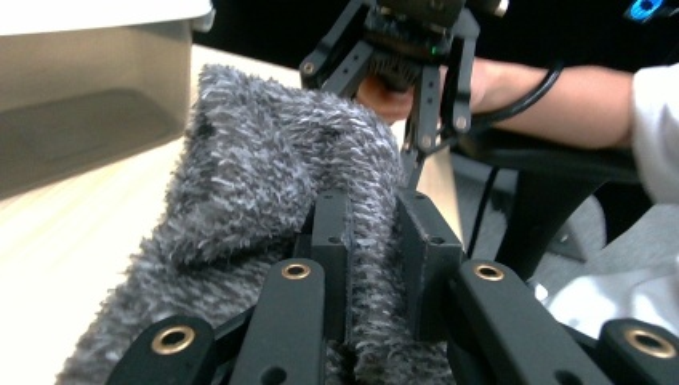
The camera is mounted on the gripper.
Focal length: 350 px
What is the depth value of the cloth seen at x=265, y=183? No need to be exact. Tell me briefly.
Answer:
In camera coordinates, the cloth seen at x=265, y=183 has a depth of 3 in.
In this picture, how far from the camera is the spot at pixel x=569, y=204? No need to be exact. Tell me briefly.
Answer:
The spot at pixel x=569, y=204 appears at a camera distance of 18 in.
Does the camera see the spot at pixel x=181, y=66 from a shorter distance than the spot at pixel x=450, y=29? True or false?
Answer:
false
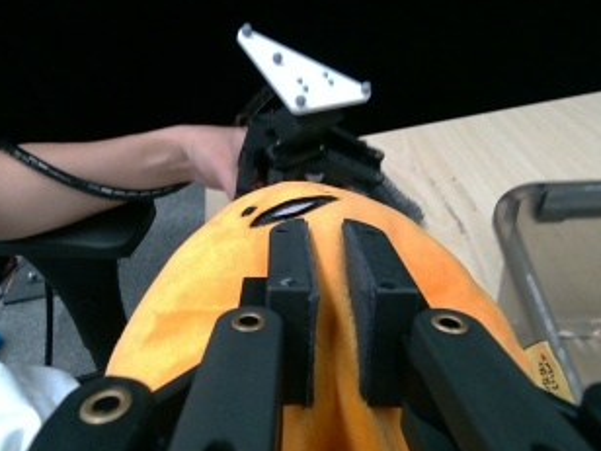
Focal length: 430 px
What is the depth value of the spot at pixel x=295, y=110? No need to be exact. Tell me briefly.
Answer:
In camera coordinates, the spot at pixel x=295, y=110 has a depth of 10 in.
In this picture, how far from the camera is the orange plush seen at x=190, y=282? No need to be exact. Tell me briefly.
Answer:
The orange plush seen at x=190, y=282 appears at a camera distance of 4 in.
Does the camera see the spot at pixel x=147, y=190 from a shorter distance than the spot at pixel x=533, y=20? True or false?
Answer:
true
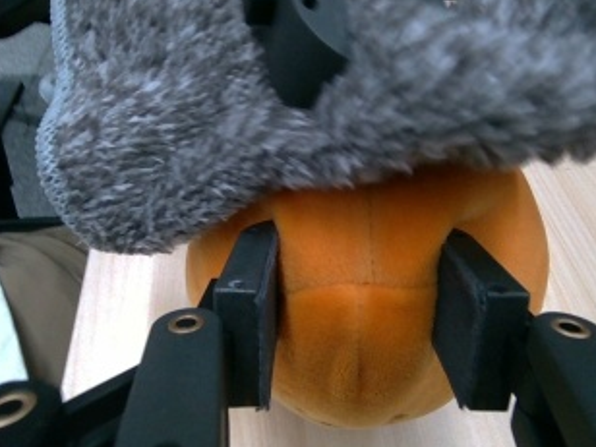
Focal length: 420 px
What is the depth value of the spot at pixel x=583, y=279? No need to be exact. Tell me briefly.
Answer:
In camera coordinates, the spot at pixel x=583, y=279 has a depth of 10 in.
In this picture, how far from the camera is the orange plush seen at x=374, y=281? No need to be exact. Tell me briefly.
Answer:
The orange plush seen at x=374, y=281 appears at a camera distance of 3 in.
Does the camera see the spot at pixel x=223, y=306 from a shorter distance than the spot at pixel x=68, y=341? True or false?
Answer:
true
